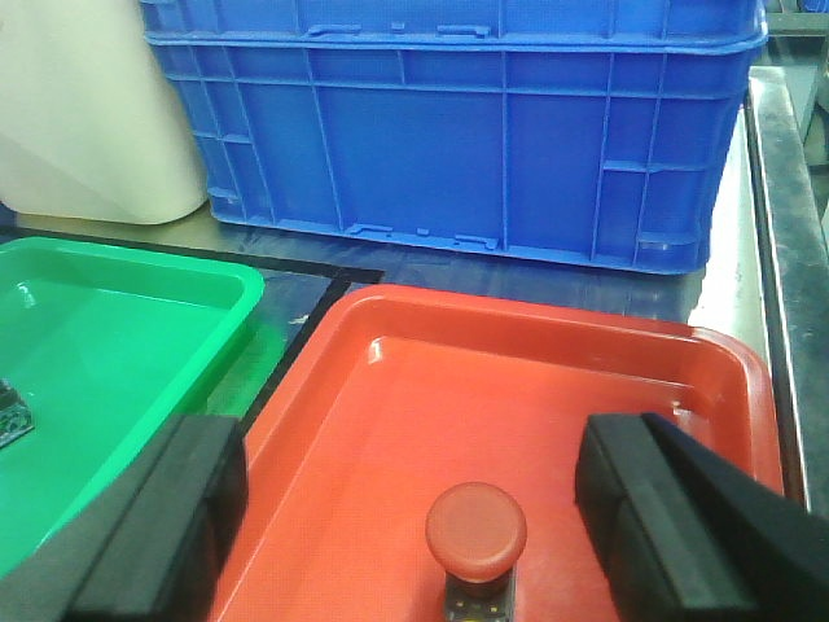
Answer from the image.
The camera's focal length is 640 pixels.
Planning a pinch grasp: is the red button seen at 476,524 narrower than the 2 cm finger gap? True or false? false
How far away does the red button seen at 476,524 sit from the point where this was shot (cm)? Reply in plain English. Relative to the camera, the red button seen at 476,524 sits at a depth of 24.1 cm.
